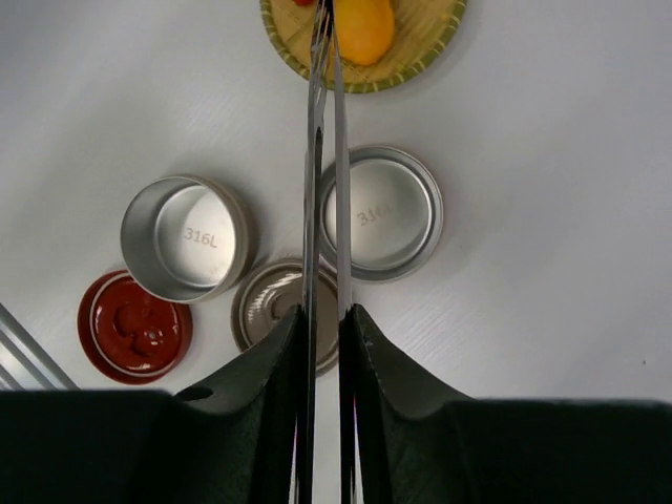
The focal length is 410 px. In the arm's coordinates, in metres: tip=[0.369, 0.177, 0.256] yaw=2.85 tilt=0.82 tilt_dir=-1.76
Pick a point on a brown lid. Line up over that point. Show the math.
Brown lid: at (271, 289)
Spot straight below the gripper: (356, 262)
Offset right in the image ~ -0.082 m
Offset up in the image ~ -0.027 m
Image right, in the arm's axes = (cos(yaw), sin(yaw)) = (cos(2.85), sin(2.85)) = (-0.958, 0.287)
Image up, in the arm's axes = (-sin(yaw), cos(yaw)) = (-0.287, -0.958)
Move = offset right * image right + offset up * image up = -0.082 * (-0.958, 0.287) + (-0.027) * (-0.287, -0.958) = (0.086, 0.002) m
New position = tip + move = (0.369, 0.177) + (0.086, 0.002) = (0.455, 0.179) m
Distance to move = sqrt(0.086**2 + 0.002**2) = 0.086 m
Already lined up (within 0.02 m)? 0.086 >= 0.02, so no
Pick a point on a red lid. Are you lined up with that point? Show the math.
Red lid: at (133, 333)
Spot straight below the gripper: (356, 262)
Offset right in the image ~ -0.229 m
Offset up in the image ~ -0.077 m
Image right, in the arm's axes = (cos(yaw), sin(yaw)) = (cos(2.85), sin(2.85)) = (-0.958, 0.287)
Image up, in the arm's axes = (-sin(yaw), cos(yaw)) = (-0.287, -0.958)
Move = offset right * image right + offset up * image up = -0.229 * (-0.958, 0.287) + (-0.077) * (-0.287, -0.958) = (0.241, 0.008) m
New position = tip + move = (0.369, 0.177) + (0.241, 0.008) = (0.610, 0.185) m
Distance to move = sqrt(0.241**2 + 0.008**2) = 0.241 m
Lined up (within 0.02 m)? 0.241 >= 0.02, so no
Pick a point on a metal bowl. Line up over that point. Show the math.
Metal bowl: at (187, 228)
Spot straight below the gripper: (356, 262)
Offset right in the image ~ -0.167 m
Offset up in the image ~ 0.030 m
Image right, in the arm's axes = (cos(yaw), sin(yaw)) = (cos(2.85), sin(2.85)) = (-0.958, 0.287)
Image up, in the arm's axes = (-sin(yaw), cos(yaw)) = (-0.287, -0.958)
Move = offset right * image right + offset up * image up = -0.167 * (-0.958, 0.287) + 0.030 * (-0.287, -0.958) = (0.151, -0.077) m
New position = tip + move = (0.369, 0.177) + (0.151, -0.077) = (0.520, 0.100) m
Distance to move = sqrt(0.151**2 + (-0.077)**2) = 0.169 m
Already lined up (within 0.02 m)? 0.169 >= 0.02, so no
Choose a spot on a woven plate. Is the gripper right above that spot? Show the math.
Woven plate: at (425, 23)
Spot straight below the gripper: (356, 262)
Offset right in the image ~ 0.057 m
Offset up in the image ~ 0.206 m
Image right, in the arm's axes = (cos(yaw), sin(yaw)) = (cos(2.85), sin(2.85)) = (-0.958, 0.287)
Image up, in the arm's axes = (-sin(yaw), cos(yaw)) = (-0.287, -0.958)
Move = offset right * image right + offset up * image up = 0.057 * (-0.958, 0.287) + 0.206 * (-0.287, -0.958) = (-0.114, -0.181) m
New position = tip + move = (0.369, 0.177) + (-0.114, -0.181) = (0.255, -0.004) m
Distance to move = sqrt((-0.114)**2 + (-0.181)**2) = 0.214 m
Lined up (within 0.02 m)? 0.214 >= 0.02, so no
